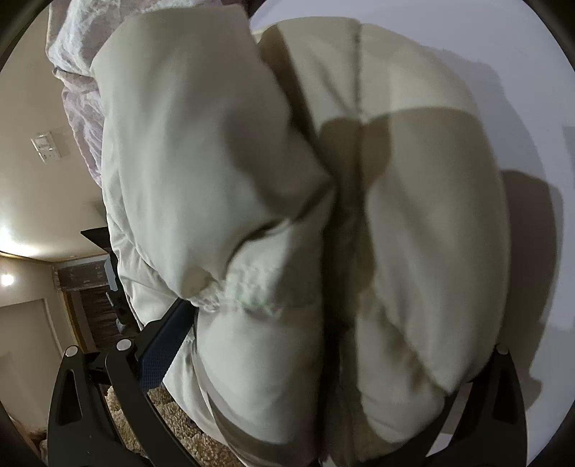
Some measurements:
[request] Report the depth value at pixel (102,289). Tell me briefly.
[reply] Close to 2.70 m.
